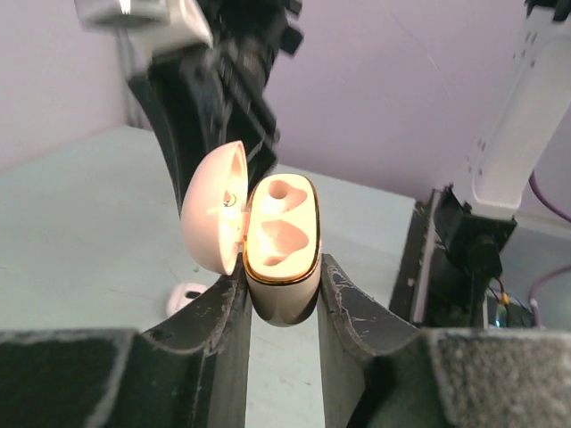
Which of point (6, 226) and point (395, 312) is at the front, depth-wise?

Point (395, 312)

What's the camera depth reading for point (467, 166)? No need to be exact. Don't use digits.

Sixteen inches

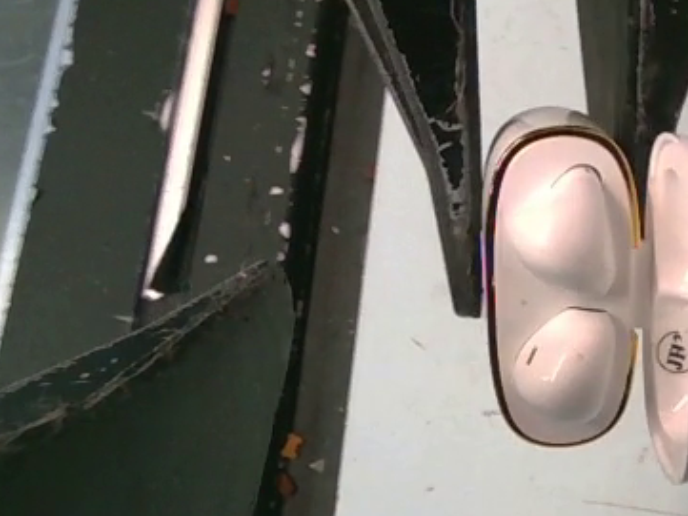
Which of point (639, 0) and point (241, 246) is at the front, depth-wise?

Point (639, 0)

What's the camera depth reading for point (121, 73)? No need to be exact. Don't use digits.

Fifteen inches

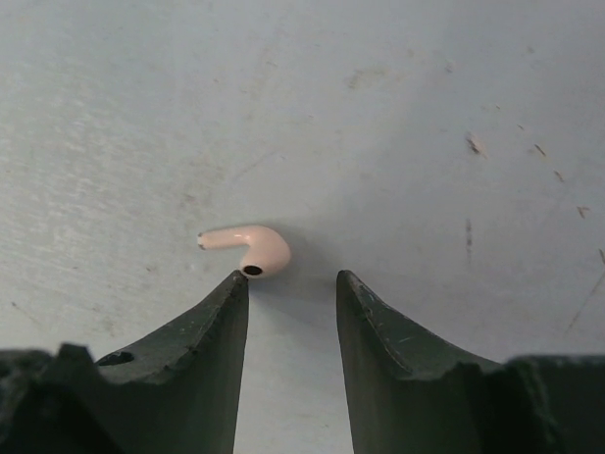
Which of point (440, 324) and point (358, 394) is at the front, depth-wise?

Point (358, 394)

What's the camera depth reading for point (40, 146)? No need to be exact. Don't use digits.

Five inches

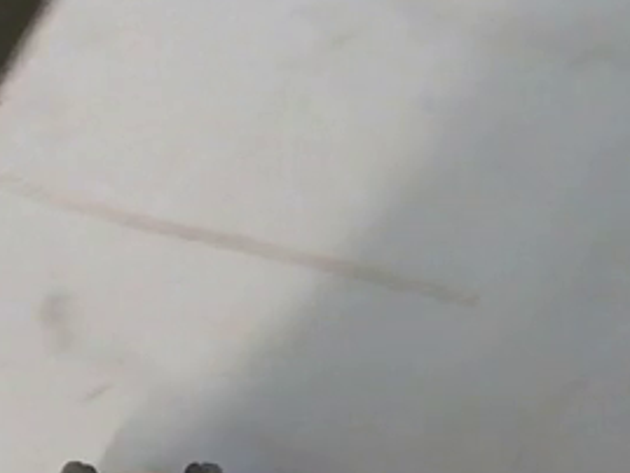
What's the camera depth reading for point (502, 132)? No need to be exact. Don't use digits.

Six inches

